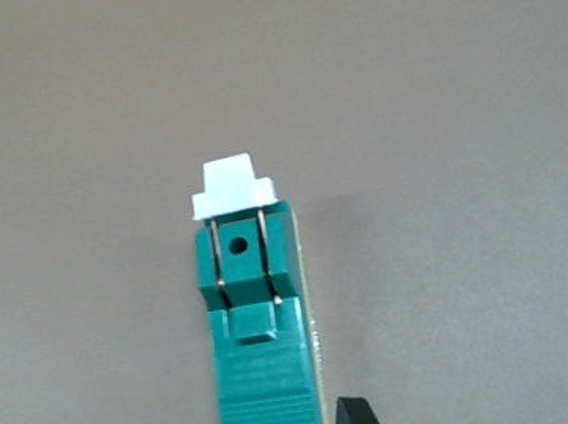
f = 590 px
Give the depth of the spot at (408, 246) relative to the camera. Use cm.
29.5
So how far away from us is the spot at (474, 405) in this picture in cm?
26.3
How far back from the lens is the spot at (197, 84) in cm?
35.8
How much distance lies between the spot at (197, 84) and the spot at (475, 315), point to point in cm?
20.4
Can you tell me whether the spot at (475, 315) or the spot at (462, 56) is closer to the camera?
spot at (475, 315)
Tell me how far into the scene the spot at (201, 371) sits, measured from the camera. Use cm.
29.1
How far is the spot at (474, 405) to the spot at (401, 47) in cm?
19.1
Say the depth of the spot at (401, 47). Use cm.
33.9
